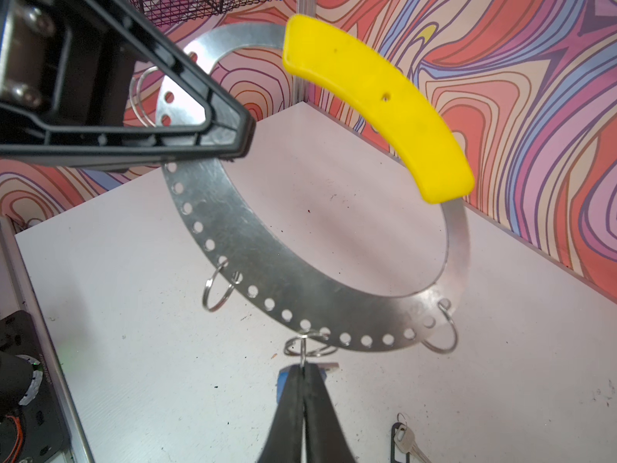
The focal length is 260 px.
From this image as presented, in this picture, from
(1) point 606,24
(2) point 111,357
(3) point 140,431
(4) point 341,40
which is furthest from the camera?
(1) point 606,24

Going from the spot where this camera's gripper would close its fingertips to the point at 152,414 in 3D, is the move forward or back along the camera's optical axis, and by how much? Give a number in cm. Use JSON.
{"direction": "forward", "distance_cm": 22.0}

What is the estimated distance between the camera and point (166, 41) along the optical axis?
0.085m

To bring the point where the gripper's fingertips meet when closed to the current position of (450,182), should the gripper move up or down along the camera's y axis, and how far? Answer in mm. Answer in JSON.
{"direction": "up", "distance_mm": 66}

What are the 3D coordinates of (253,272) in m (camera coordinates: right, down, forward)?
(-0.022, 0.015, 0.102)

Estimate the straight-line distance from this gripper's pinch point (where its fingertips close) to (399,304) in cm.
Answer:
4.6

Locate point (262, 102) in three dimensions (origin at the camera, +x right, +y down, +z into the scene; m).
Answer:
(-0.134, -0.343, 0.733)

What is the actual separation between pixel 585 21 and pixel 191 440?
74.0 cm

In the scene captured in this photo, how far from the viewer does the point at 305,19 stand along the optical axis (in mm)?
87

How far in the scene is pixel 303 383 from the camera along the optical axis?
8.2 centimetres

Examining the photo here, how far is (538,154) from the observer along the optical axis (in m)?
0.484

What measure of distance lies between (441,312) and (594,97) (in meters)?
0.539

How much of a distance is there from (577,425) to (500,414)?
0.330ft

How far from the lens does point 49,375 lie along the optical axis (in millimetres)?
322

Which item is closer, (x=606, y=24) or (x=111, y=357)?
(x=111, y=357)

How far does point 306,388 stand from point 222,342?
13.11 inches

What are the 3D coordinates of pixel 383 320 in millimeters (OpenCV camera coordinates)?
(28, 32, 99)

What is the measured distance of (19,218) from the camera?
18.50 inches

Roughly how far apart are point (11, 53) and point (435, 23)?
0.627 m

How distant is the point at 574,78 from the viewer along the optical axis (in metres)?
0.412

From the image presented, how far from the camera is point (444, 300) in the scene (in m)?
0.097

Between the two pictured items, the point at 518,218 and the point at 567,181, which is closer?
the point at 567,181

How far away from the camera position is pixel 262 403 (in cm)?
33.3

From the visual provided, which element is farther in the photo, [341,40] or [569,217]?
[569,217]

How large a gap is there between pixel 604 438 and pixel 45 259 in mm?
850

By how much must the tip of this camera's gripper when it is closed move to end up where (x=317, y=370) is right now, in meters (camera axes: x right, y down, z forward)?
(0.007, -0.006, -0.007)

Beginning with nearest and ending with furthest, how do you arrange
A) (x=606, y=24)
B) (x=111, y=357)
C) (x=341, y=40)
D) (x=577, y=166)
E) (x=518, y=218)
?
(x=341, y=40) < (x=111, y=357) < (x=606, y=24) < (x=577, y=166) < (x=518, y=218)
